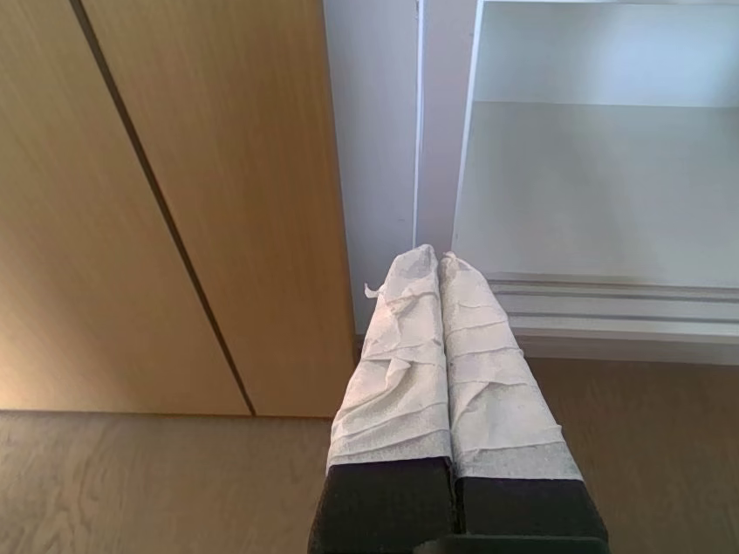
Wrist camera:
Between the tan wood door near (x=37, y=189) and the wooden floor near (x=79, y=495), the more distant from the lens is the wooden floor.
